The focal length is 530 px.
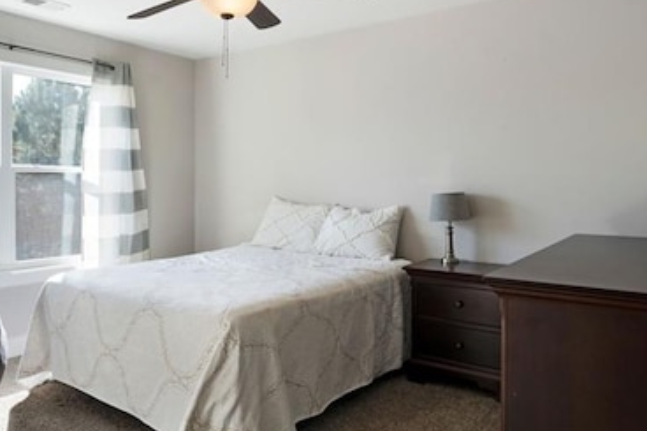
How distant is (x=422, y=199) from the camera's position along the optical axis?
385 centimetres

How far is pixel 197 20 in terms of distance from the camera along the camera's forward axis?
3.60m

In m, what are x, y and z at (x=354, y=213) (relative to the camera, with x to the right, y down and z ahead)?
(0.21, -0.02, 3.93)

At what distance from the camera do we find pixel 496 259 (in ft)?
11.9

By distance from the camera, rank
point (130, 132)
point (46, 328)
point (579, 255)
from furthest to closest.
point (130, 132) > point (46, 328) > point (579, 255)

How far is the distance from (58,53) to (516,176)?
10.9ft

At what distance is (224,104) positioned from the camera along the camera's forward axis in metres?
4.74

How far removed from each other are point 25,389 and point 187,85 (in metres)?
2.99

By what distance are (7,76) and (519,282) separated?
3.51 metres

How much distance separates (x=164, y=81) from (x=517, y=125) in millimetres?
2933

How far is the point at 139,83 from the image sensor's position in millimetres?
4334

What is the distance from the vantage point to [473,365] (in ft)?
10.6

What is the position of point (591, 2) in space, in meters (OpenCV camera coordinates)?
(1.55, -1.26, 3.26)

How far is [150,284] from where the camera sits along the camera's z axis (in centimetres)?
267

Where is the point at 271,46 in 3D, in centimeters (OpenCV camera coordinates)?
(-46, -146, 444)

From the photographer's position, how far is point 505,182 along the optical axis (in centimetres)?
357

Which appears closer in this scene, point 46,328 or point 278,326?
point 278,326

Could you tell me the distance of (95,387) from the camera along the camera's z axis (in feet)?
8.47

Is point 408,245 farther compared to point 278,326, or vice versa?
point 408,245

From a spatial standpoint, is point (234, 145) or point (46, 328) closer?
point (46, 328)

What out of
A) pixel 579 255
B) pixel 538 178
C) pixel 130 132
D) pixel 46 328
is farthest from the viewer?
pixel 130 132

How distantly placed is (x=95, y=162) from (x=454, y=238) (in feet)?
9.06

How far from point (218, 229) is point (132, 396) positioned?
2545mm
